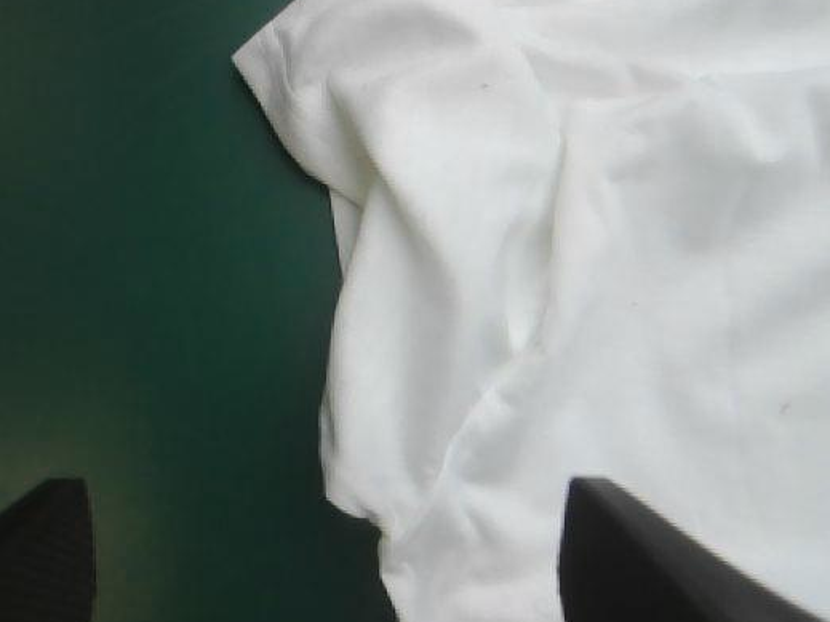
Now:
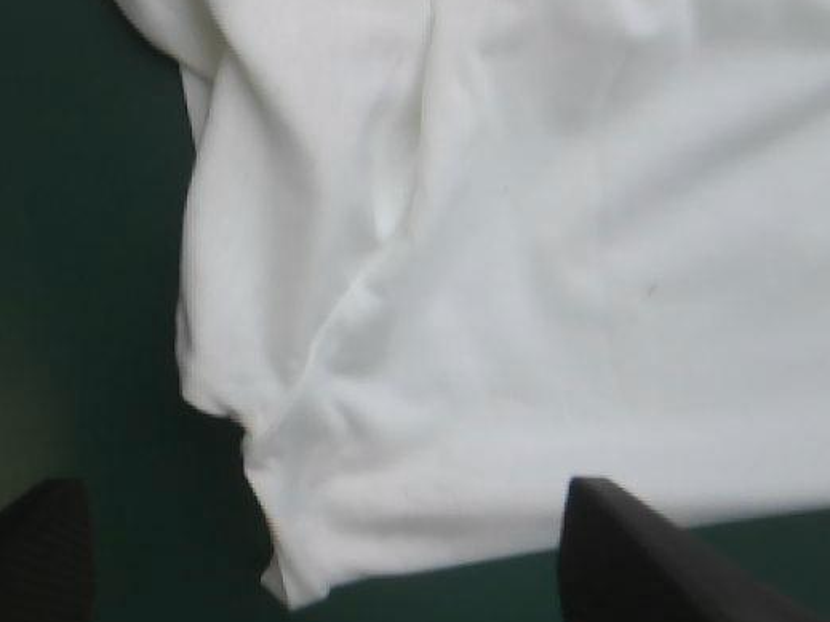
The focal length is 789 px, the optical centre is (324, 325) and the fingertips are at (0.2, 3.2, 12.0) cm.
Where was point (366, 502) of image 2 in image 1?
[495, 615]
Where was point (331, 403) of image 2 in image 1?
[464, 510]
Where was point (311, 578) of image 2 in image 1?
out of view
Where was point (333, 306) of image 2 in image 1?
[467, 414]
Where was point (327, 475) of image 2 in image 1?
[457, 584]
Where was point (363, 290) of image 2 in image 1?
[496, 400]
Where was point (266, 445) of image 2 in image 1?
[401, 549]
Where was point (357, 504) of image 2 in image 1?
[486, 616]
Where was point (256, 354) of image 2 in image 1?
[395, 457]
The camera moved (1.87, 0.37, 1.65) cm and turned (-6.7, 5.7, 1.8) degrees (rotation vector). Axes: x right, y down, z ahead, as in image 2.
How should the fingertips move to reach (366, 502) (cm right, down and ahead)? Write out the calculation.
In image 1: (495, 615)
Lens distortion: small
Corrected for the turn = (495, 615) rotated by (6.7, -5.7, -1.8) degrees = (417, 506)
Disparity in x = 417 - 366 = 51 px
Pixels from centre = 417 - 324 = 93 px
Depth = (focal length × move right - pixels from centre × move ahead) / disparity = (789 × 1.87 - 93 × 1.65) / 51 = (1475.43 - 153.45) / 51 = 1321.98 / 51 = 25.9 cm
Right of the camera = (x - centre x) × depth / focal length = (366 - 324) × 25.9 / 789 = 1.4 cm
Down from the camera = (y - centre y) × depth / focal length = (502 - 325) × 25.9 / 789 = 5.8 cm
From the fingertips = (right, down, depth) - fingertips = (1.4, 5.8, 25.9) - (0.2, 3.2, 12.0) = (1.2, 2.6, 13.9) cm
Between the fingers? no
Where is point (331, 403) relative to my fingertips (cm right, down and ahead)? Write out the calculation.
In image 1: (464, 510)
Lens distortion: small
Corrected for the turn = (464, 510) rotated by (6.7, -5.7, -1.8) degrees = (386, 410)
Disparity in x = 386 - 331 = 55 px
Pixels from centre = 386 - 324 = 62 px
Depth = (focal length × move right - pixels from centre × move ahead) / disparity = (789 × 1.87 - 62 × 1.65) / 55 = (1475.43 - 102.3) / 55 = 1373.13 / 55 = 25.0 cm
Right of the camera = (x - centre x) × depth / focal length = (331 - 324) × 25.0 / 789 = 0.2 cm
Down from the camera = (y - centre y) × depth / focal length = (403 - 325) × 25.0 / 789 = 2.5 cm
From the fingertips = (right, down, depth) - fingertips = (0.2, 2.5, 25.0) - (0.2, 3.2, 12.0) = (0.0, -0.7, 13.0) cm
Between the fingers? no
